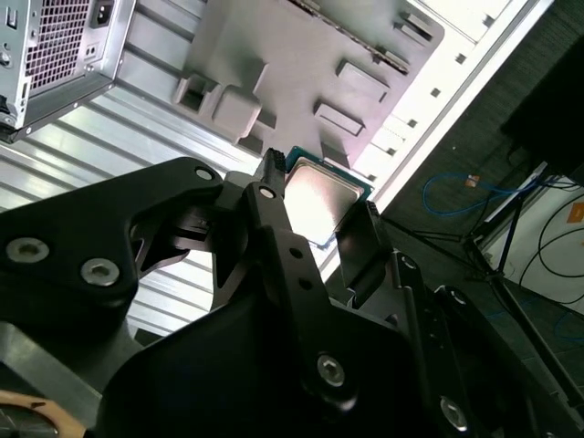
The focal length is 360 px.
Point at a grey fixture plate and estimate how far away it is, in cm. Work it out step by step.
Location: (313, 90)
Endpoints: (189, 55), (407, 88)
Size in pixels = sqrt((407 - 189)^2 + (88 - 55)^2) = 220 px
Actual size ≈ 23.1 cm
Depth = focal length * actual size / size in pixels = 360 * 23.1 / 220 = 37.8 cm
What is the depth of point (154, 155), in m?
0.436
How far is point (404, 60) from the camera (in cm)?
36.8
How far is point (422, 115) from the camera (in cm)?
40.7
